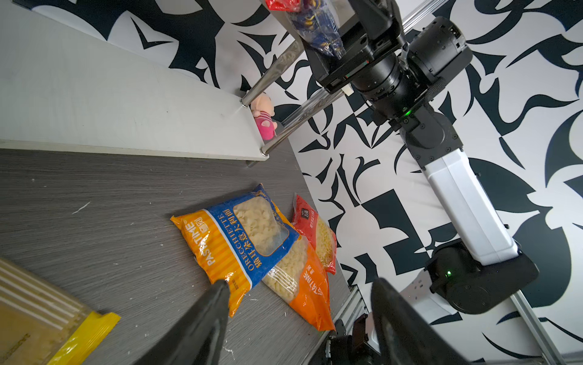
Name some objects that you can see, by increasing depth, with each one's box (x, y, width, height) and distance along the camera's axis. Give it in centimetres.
white shelf board: [0, 1, 266, 159]; 27.0 cm
blue orange pasta bag: [171, 184, 128, 133]; 39.4 cm
orange pasta bag: [263, 236, 72, 95]; 49.9 cm
red food bag: [292, 194, 45, 80]; 64.1 cm
pink pig toy: [250, 92, 27, 48]; 70.5 cm

